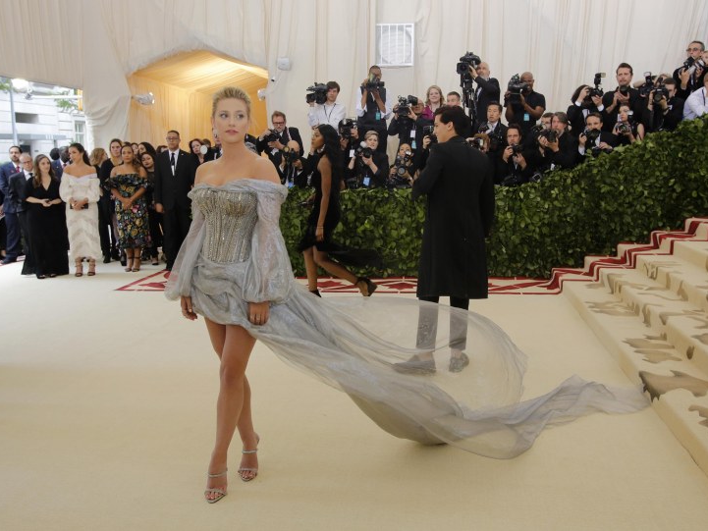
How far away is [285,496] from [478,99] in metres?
6.95

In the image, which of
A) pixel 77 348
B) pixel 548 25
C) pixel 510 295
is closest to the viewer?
pixel 77 348

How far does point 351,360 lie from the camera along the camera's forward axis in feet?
9.40

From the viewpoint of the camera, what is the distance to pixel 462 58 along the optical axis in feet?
28.3

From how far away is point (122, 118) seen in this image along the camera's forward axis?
41.2 feet

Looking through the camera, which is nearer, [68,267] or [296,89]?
[68,267]

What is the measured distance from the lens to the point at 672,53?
36.4 feet

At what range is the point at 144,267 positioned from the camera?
9.44 metres

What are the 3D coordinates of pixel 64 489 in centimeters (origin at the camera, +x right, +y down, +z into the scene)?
(-131, 102, 305)

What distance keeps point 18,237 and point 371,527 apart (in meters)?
9.25

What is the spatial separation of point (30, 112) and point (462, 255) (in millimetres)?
24595

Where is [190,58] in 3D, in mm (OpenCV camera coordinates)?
(-3236, -4089, 13290)

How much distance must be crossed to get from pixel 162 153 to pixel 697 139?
6116 mm

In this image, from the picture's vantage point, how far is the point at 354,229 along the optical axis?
7743 millimetres

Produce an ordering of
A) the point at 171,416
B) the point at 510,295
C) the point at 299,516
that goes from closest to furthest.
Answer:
the point at 299,516
the point at 171,416
the point at 510,295

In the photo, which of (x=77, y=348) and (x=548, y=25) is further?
(x=548, y=25)

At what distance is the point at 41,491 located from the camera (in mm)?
3039

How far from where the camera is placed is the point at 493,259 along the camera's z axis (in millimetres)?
7679

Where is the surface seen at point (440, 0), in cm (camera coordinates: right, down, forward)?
(149, -456, 1162)

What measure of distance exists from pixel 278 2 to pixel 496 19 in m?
3.82

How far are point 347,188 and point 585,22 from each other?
19.9ft

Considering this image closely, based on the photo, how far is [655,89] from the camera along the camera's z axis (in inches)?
313

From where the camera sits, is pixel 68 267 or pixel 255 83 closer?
pixel 68 267
